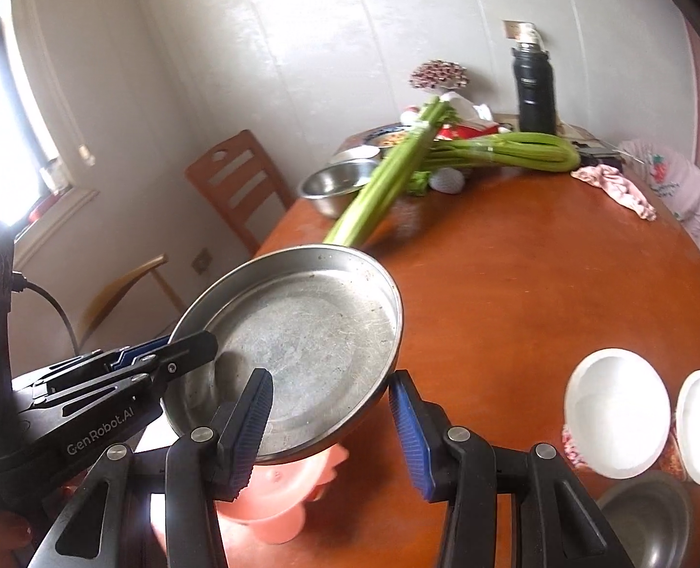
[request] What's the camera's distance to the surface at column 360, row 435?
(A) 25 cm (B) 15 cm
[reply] (A) 25 cm
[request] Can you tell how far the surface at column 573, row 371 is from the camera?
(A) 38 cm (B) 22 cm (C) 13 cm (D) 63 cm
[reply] (B) 22 cm
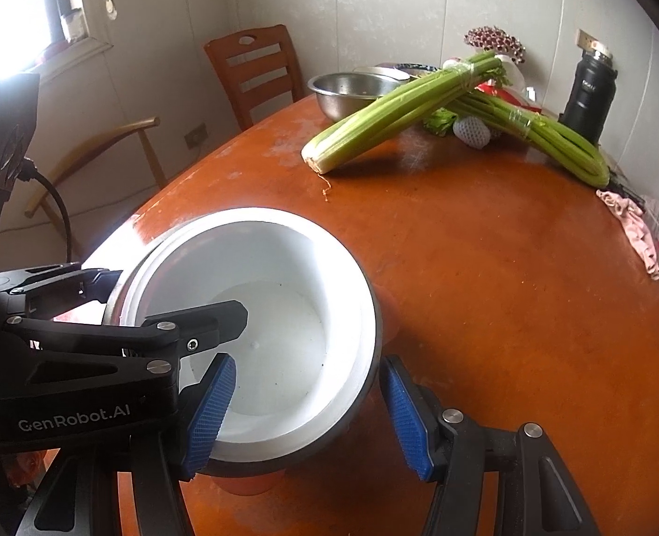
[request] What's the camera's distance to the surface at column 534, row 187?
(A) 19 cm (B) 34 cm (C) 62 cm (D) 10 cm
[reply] (B) 34 cm
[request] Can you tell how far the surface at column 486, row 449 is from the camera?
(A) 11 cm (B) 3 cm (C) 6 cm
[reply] (C) 6 cm
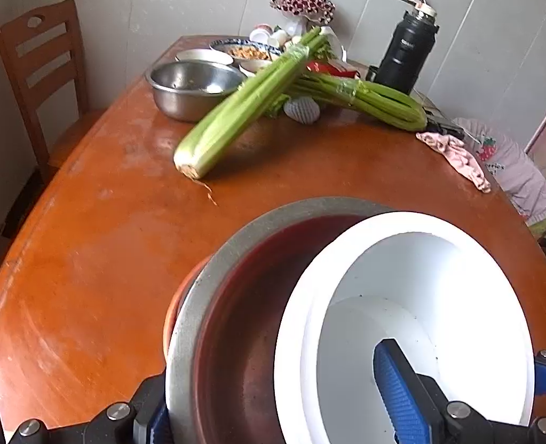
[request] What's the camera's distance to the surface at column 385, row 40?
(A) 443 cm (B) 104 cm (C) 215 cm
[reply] (B) 104 cm
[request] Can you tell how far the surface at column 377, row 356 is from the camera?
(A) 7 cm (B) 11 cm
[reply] (B) 11 cm
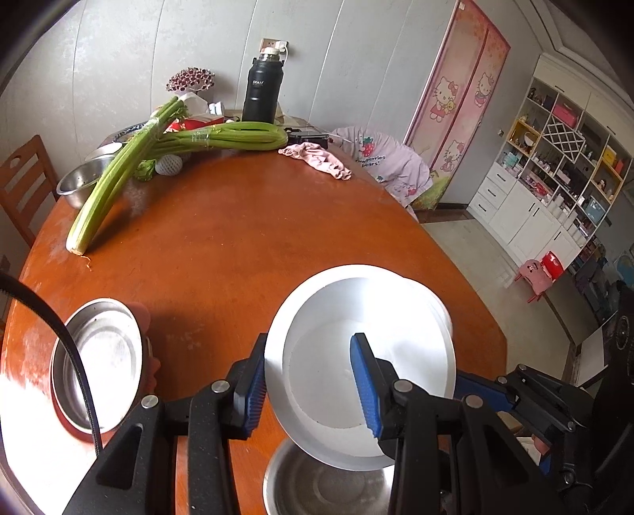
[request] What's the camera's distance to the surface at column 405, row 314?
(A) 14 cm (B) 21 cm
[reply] (A) 14 cm
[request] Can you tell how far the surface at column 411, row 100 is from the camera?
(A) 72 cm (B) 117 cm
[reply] (B) 117 cm
